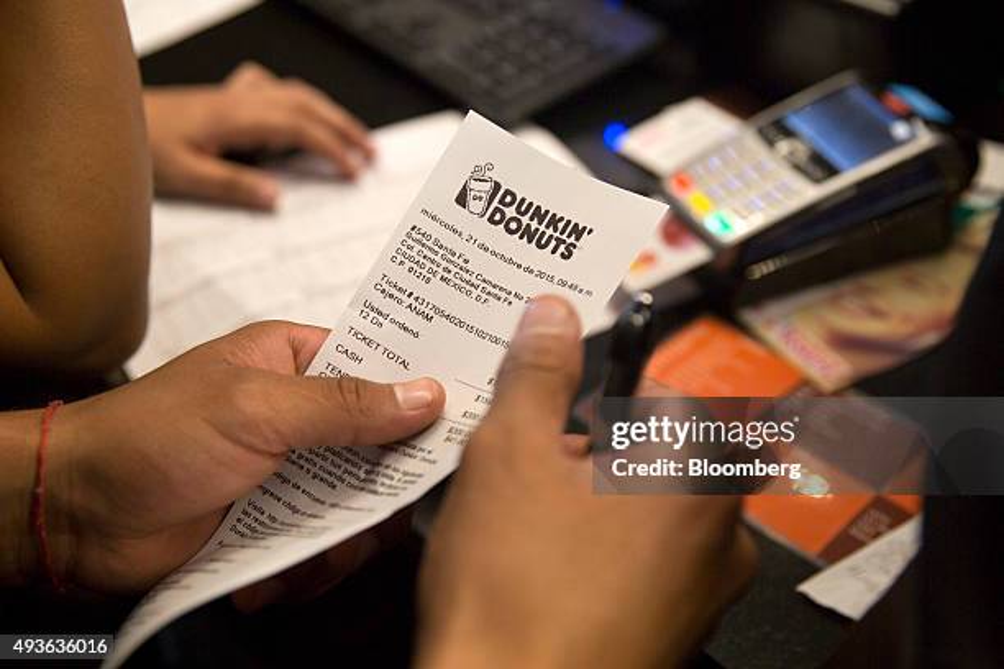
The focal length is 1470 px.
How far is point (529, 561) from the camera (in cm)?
38.7
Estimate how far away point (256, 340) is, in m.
0.463
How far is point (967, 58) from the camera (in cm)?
63.0
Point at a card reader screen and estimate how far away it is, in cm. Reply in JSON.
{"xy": [837, 133], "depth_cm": 58.0}
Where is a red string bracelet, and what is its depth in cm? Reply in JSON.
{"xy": [41, 497], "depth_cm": 46.4}
